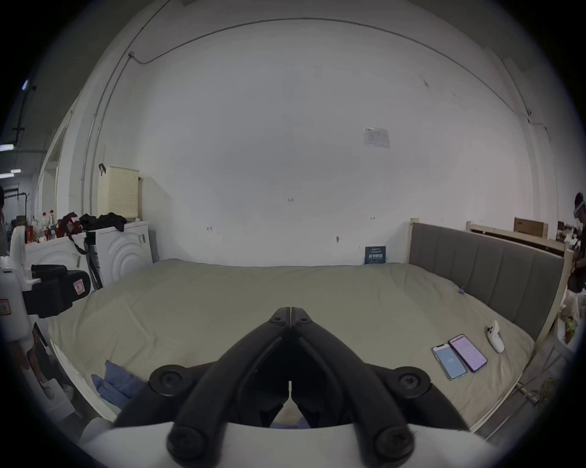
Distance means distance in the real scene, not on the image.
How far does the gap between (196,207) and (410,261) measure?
5.569 ft

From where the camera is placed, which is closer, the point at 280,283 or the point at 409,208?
the point at 280,283

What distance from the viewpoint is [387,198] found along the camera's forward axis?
116.7 centimetres

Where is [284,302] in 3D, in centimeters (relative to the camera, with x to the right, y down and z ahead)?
(-3.5, 28.8, 69.6)

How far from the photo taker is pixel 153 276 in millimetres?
838

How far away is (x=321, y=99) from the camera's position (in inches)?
42.35

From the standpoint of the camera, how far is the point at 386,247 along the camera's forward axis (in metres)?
1.217

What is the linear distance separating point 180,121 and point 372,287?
1949 mm

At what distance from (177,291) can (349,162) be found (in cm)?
134.4

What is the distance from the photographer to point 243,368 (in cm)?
5.1

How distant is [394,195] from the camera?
1.160 m

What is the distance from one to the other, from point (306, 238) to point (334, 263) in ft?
0.927

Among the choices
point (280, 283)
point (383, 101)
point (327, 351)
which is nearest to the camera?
point (327, 351)

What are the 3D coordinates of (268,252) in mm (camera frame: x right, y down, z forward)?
(-179, 133, 1250)

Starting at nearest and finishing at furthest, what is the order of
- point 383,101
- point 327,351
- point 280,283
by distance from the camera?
1. point 327,351
2. point 280,283
3. point 383,101

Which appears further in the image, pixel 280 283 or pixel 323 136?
pixel 323 136

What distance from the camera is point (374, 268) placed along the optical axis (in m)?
1.051

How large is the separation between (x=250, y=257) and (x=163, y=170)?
1.119 metres

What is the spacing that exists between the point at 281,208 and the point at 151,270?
1034mm

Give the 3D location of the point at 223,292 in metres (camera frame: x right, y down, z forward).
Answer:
(-0.336, 0.281, 0.761)

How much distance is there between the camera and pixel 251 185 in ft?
3.914

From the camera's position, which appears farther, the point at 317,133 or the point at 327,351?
the point at 317,133

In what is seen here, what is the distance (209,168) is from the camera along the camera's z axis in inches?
46.61
